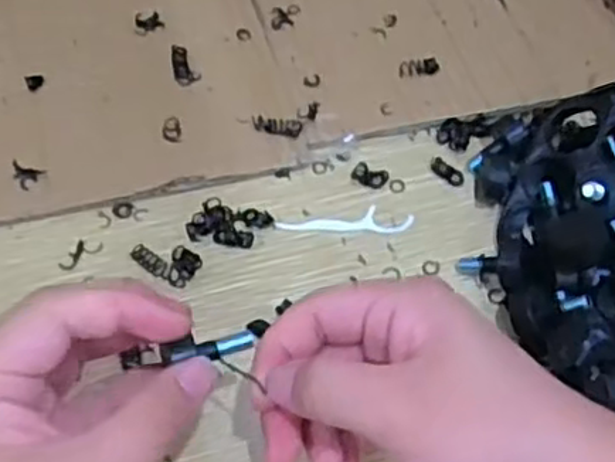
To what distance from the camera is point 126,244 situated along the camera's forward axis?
0.428m

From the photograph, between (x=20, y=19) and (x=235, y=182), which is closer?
(x=235, y=182)

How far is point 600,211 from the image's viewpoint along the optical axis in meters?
0.410

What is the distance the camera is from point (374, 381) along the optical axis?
0.948ft

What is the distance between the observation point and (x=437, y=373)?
0.953 ft

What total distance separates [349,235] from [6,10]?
0.246m

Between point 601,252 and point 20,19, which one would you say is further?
point 20,19

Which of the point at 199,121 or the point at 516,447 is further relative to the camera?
the point at 199,121

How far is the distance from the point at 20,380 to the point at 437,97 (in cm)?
29.0

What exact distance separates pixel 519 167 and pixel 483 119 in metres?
0.050

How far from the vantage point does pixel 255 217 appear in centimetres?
44.0

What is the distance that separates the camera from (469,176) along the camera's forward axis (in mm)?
458

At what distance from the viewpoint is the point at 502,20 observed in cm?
53.3

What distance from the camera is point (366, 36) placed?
0.520 meters

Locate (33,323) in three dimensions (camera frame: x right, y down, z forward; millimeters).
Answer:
(-87, 29, 285)

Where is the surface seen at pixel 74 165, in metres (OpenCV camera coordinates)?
(-0.117, -0.033, 0.450)

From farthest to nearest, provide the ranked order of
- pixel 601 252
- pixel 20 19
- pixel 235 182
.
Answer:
pixel 20 19, pixel 235 182, pixel 601 252

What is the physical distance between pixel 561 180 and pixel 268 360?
0.611 feet

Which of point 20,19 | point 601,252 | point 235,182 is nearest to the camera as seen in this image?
point 601,252

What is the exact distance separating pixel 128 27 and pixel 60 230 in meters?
0.140

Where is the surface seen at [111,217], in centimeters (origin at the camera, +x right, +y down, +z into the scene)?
(-9.6, -0.7, 43.9)

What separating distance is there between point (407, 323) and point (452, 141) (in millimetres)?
191

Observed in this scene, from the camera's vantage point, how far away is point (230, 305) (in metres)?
0.405
